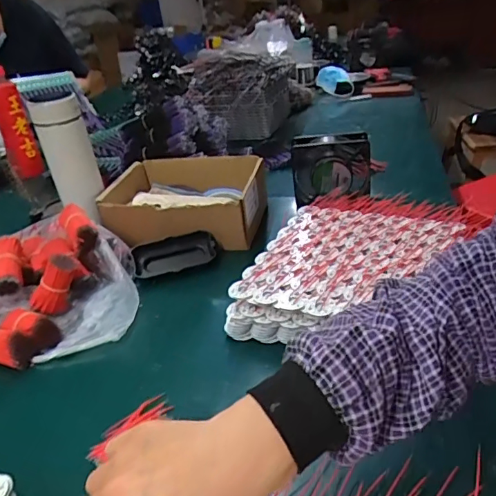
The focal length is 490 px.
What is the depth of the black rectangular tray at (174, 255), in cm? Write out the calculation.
Edges: (134, 263), (216, 245)
Physical size ≈ 11.9 cm
Apparent size = sqrt((216 - 134)^2 + (263 - 245)^2) = 84 px
Distance from the camera = focal length * physical size / apparent size = 490 * 11.9 / 84 = 69.4 cm
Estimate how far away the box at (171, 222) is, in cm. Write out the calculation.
Edges: (96, 202), (267, 202)
Physical size ≈ 27.4 cm
Apparent size = 267 - 96 = 171 px
Distance from the camera = focal length * physical size / apparent size = 490 * 27.4 / 171 = 78.5 cm
